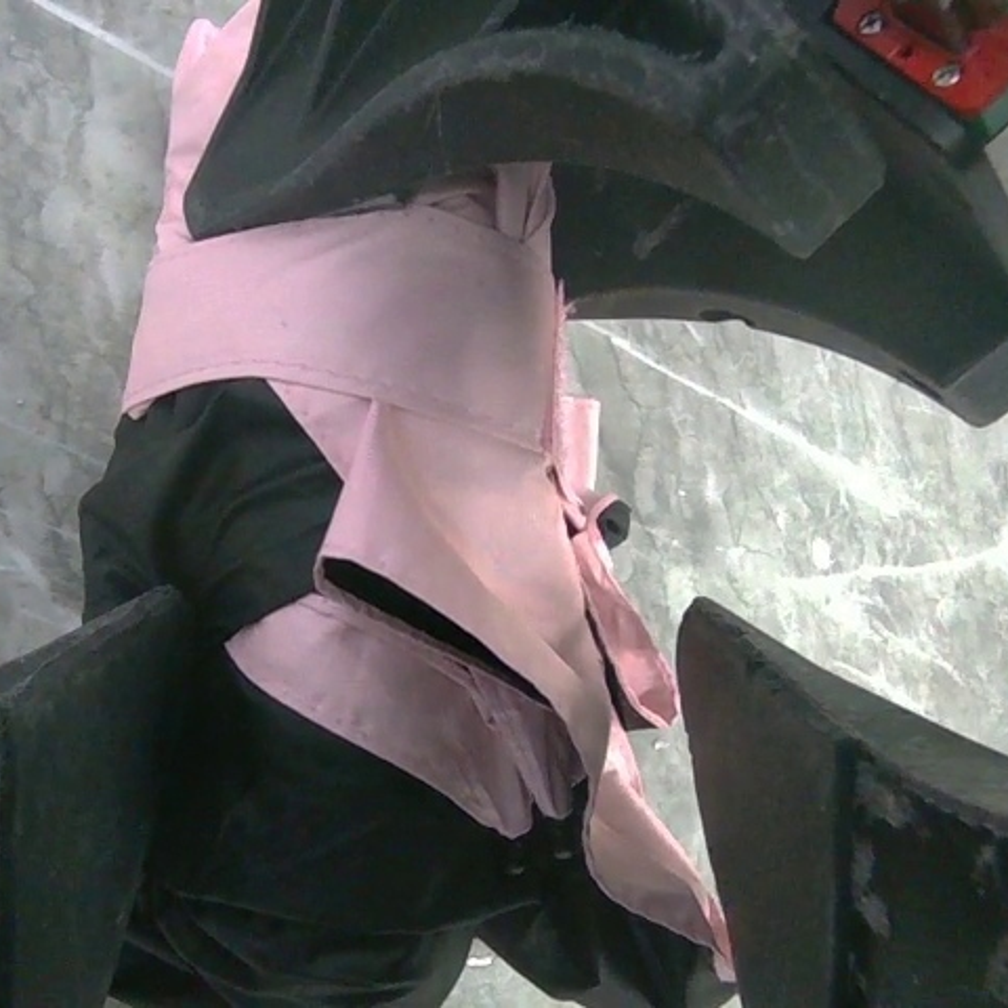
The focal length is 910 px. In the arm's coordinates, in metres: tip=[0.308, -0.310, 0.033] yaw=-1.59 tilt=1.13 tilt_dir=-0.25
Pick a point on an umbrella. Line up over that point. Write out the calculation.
Umbrella: at (418, 465)
Spot straight below the gripper: (428, 616)
Error right in the image ≈ -0.013 m
Error up in the image ≈ 0.018 m
Image right, in the arm's axes = (cos(yaw), sin(yaw)) = (cos(-1.59), sin(-1.59)) = (-0.019, -1.000)
Image up, in the arm's axes = (-sin(yaw), cos(yaw)) = (1.000, -0.019)
Move = error right × image right + error up × image up = -0.013 × (-0.019, -1.000) + 0.018 × (1.000, -0.019) = (0.018, 0.013) m
Target = tip + move = (0.308, -0.310) + (0.018, 0.013) = (0.326, -0.297) m
Length of the move = √(0.018² + 0.013²) = 0.022 m
Already lined up (within 0.02 m)? 0.022 ≥ 0.02, so no
